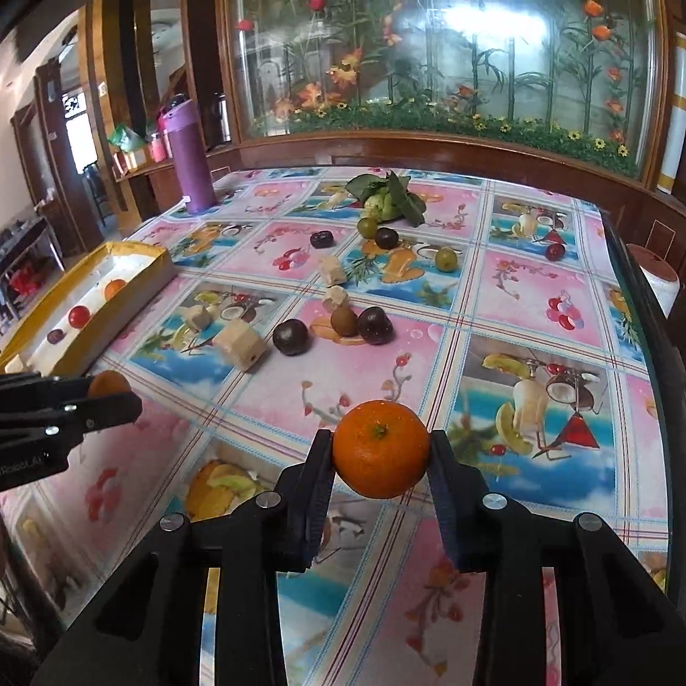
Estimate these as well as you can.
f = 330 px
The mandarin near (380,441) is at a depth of 10.2 cm.
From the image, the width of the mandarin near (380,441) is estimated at 3.3 cm.
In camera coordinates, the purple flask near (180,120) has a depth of 37.3 cm.
